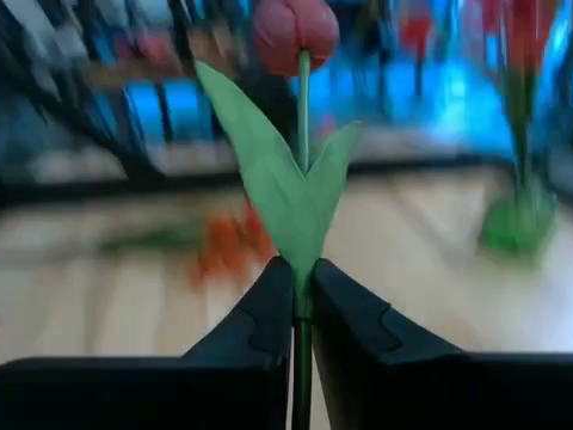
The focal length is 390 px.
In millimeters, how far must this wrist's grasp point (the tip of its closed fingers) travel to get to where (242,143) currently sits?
43

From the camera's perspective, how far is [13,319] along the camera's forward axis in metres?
0.32

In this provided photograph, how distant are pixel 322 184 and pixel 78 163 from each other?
23.02 inches

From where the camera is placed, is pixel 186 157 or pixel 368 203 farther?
pixel 186 157

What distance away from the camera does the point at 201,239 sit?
408 mm

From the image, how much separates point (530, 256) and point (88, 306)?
0.43 m

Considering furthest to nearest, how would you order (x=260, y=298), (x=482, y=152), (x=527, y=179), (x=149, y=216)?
(x=482, y=152), (x=149, y=216), (x=527, y=179), (x=260, y=298)

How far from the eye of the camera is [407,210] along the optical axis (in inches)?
18.78

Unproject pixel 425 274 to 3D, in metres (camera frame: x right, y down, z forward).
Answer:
(0.132, 0.056, 0.374)

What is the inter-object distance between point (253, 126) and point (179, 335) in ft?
0.79

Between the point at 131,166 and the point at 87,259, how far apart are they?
0.476 feet

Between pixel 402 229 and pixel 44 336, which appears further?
pixel 402 229

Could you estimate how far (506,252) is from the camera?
404mm

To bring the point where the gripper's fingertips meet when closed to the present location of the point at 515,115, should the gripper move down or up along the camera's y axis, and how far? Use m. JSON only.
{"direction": "up", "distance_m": 0.106}

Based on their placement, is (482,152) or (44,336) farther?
(482,152)

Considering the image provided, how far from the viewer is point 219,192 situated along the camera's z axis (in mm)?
519

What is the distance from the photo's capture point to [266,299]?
0.254 ft

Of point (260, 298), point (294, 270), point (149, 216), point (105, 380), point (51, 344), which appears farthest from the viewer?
point (149, 216)

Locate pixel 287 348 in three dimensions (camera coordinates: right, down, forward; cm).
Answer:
(0.0, 2.1, 6.2)

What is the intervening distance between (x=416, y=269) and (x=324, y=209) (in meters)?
0.30

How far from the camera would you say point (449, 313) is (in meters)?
0.33

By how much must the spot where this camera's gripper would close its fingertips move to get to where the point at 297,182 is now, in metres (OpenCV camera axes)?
(-0.003, -0.027, 0.001)

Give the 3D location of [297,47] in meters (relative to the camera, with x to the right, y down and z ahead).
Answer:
(0.004, -0.054, 0.124)

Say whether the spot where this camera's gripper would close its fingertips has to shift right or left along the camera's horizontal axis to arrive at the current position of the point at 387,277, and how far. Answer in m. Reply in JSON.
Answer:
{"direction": "right", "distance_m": 0.089}

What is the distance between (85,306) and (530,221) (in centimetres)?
43.1

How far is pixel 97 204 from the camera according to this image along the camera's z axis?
493 mm

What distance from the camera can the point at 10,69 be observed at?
1.344 ft
